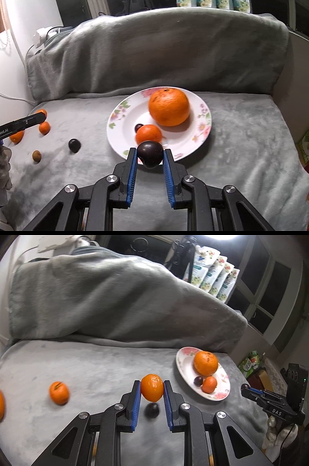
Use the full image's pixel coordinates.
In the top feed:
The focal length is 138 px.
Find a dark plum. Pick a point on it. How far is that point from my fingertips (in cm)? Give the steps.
Where the fingertips would meet: at (149, 155), depth ~ 12.9 cm
Dark plum: at (150, 156), depth ~ 11.1 cm
Ahead = object depth - fingertip depth = 11.1 - 12.9 = -1.8 cm
Right of the fingertips ~ 0.0 cm
Down from the fingertips ~ -0.4 cm
Total distance = sqrt(ahead**2 + right**2 + down**2) = sqrt((-1.8)**2 + 0.0**2 + (-0.4)**2) = 1.8 cm
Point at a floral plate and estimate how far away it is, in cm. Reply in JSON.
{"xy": [123, 120], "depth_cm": 25.7}
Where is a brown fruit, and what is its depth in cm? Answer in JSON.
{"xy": [36, 155], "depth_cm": 23.4}
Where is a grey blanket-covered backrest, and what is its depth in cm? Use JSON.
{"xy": [159, 51], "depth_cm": 26.3}
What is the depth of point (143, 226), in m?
0.131
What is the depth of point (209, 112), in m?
0.214
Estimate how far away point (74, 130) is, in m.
0.290
